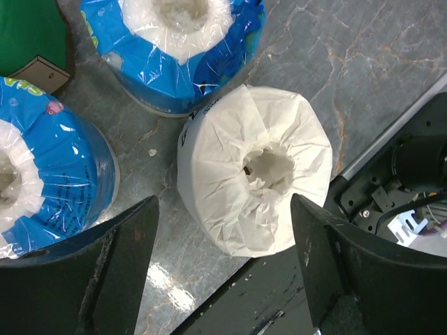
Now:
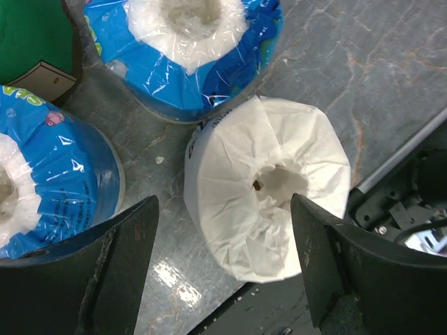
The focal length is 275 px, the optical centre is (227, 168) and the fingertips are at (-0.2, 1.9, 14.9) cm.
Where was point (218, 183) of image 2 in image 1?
[211, 165]
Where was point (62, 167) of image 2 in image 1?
[63, 153]
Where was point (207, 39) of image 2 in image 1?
[197, 32]
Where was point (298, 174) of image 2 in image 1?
[284, 156]
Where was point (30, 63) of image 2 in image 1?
[27, 58]
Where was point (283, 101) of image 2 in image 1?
[269, 89]
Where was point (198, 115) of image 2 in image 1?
[188, 107]
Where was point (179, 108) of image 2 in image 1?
[172, 97]
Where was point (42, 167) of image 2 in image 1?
[44, 153]
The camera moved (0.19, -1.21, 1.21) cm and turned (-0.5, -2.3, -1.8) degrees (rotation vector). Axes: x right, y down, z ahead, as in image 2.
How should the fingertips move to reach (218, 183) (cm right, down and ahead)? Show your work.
In image 1: (211, 165)
Lens distortion: small
Without the rotation = (211, 165) rotated by (0.5, 2.3, 1.8) degrees = (222, 162)
Shift in y = 162 - 183 = -21 px
Pixels from centre = 162 - 168 = -6 px
Depth = (focal length * move down - pixels from centre * move ahead) / shift = (275 * (-1.21) - (-6) * 1.21) / (-21) = (-332.75 - (-7.26)) / (-21) = -325.49 / (-21) = 15.5 cm
Right of the camera = (x - centre x) * depth / focal length = (218 - 227) * 15.5 / 275 = -0.5 cm
Down from the camera = (y - centre y) * depth / focal length = (183 - 168) * 15.5 / 275 = 0.8 cm
From the fingertips = (right, down, depth) - fingertips = (-0.5, 0.8, 15.5) - (-0.2, 1.9, 14.9) = (-0.3, -1.1, 0.6) cm
Between the fingers? maybe
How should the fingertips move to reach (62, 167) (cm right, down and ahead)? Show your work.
In image 1: (63, 153)
Lens distortion: small
Without the rotation = (63, 153) rotated by (0.5, 2.3, 1.8) degrees = (78, 146)
Shift in y = 146 - 167 = -21 px
Pixels from centre = 146 - 168 = -22 px
Depth = (focal length * move down - pixels from centre * move ahead) / shift = (275 * (-1.21) - (-22) * 1.21) / (-21) = (-332.75 - (-26.62)) / (-21) = -306.13 / (-21) = 14.6 cm
Right of the camera = (x - centre x) * depth / focal length = (62 - 227) * 14.6 / 275 = -8.8 cm
Down from the camera = (y - centre y) * depth / focal length = (167 - 168) * 14.6 / 275 = -0.1 cm
From the fingertips = (right, down, depth) - fingertips = (-8.8, -0.1, 14.6) - (-0.2, 1.9, 14.9) = (-8.6, -2.0, -0.3) cm
Between the fingers? no
